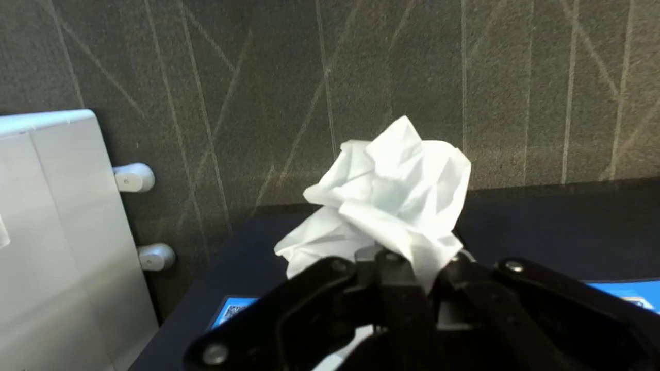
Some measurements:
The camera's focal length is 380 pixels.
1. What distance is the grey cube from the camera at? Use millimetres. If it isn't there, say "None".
None
2. Point to the wad. If it isn't there, say "None".
397,191
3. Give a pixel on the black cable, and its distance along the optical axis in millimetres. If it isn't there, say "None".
None
